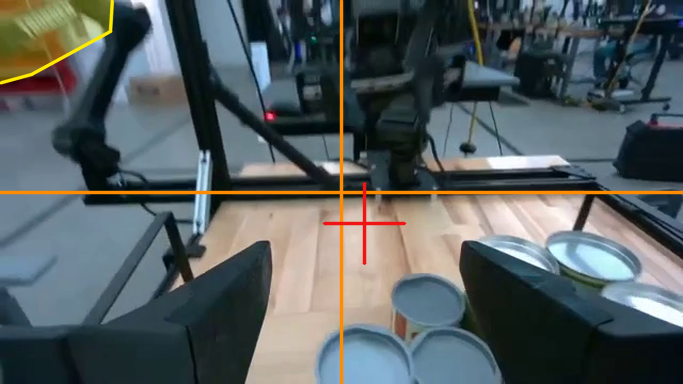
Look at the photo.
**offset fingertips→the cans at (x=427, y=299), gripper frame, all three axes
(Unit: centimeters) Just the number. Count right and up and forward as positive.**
[+6.9, -14.3, +16.3]

